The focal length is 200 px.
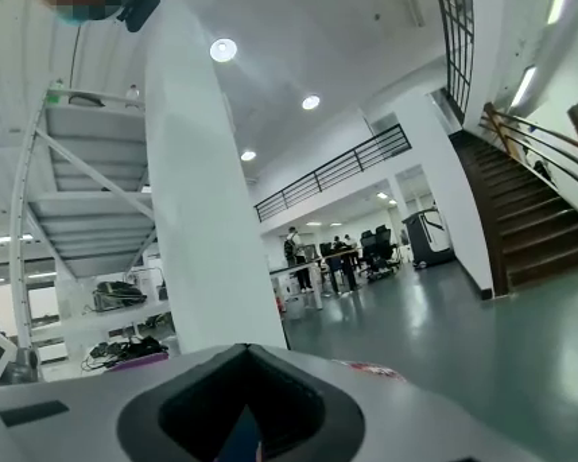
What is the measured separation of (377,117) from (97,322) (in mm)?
5939

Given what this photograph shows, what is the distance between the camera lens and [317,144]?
5.559 m

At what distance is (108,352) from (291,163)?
604.6 centimetres

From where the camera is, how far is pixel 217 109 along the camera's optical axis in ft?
2.208

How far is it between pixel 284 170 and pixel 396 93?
3.677m

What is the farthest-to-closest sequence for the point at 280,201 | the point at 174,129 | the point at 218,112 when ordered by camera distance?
the point at 280,201 → the point at 218,112 → the point at 174,129

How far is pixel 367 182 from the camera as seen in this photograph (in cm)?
495.3

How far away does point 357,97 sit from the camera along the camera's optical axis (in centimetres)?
484.9

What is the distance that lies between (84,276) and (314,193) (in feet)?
17.634

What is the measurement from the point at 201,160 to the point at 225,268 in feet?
1.090

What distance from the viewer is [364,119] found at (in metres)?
4.831

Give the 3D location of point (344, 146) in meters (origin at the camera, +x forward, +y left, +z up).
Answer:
(5.185, -1.473, 2.201)

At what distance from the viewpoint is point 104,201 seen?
543 mm

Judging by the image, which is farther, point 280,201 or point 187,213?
point 280,201

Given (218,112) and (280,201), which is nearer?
(218,112)

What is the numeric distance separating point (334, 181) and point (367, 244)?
197.4cm

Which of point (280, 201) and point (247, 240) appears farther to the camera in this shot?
point (280, 201)

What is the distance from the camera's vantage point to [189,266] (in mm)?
460

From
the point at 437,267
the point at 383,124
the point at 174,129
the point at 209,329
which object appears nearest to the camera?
the point at 209,329

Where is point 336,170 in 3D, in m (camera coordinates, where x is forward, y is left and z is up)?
(5.326, -1.256, 1.586)

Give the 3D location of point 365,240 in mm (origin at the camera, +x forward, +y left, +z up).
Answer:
(4402, -1671, -191)

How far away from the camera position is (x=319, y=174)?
549.4 centimetres

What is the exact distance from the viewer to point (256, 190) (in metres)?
6.940
